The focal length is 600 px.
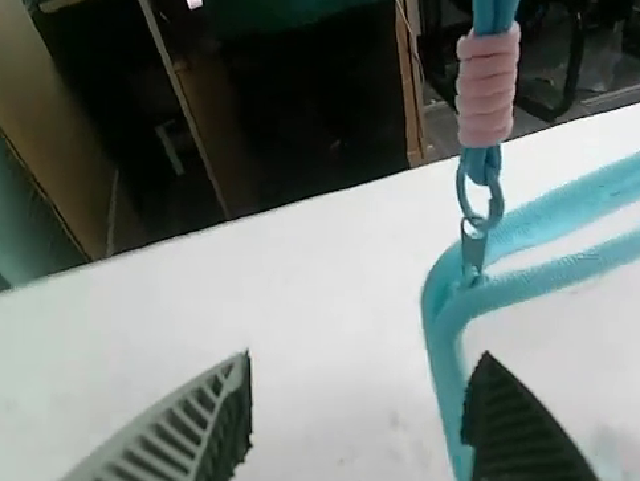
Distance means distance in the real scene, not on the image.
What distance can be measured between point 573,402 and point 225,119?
1.24 metres

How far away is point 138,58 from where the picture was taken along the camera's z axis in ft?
6.62

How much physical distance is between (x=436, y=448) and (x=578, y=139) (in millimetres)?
291

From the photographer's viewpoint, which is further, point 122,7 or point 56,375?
point 122,7

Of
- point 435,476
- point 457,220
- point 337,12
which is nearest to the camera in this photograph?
point 435,476

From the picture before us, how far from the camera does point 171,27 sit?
1315mm

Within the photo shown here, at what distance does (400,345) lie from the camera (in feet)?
1.37

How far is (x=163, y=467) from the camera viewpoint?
0.10 m

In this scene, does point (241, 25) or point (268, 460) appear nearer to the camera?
point (268, 460)

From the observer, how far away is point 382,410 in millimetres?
387

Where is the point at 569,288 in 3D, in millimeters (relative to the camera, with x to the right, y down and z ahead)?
(166, 32, 413)

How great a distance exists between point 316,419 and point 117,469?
317 mm

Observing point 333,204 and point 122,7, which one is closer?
point 333,204

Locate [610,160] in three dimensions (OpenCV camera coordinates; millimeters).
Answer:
(225, -62, 484)

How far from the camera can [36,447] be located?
451 mm

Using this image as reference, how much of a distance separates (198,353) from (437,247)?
8.08 inches

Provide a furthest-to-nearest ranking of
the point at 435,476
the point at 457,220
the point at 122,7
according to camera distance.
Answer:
the point at 122,7 > the point at 457,220 > the point at 435,476

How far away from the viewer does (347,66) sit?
1086 millimetres

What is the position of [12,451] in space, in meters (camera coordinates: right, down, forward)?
(-0.241, 0.166, 0.456)

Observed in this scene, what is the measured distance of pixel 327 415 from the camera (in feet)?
1.30

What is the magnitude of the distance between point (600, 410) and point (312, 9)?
0.82m

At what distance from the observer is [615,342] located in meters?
0.38

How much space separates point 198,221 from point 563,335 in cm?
169.5
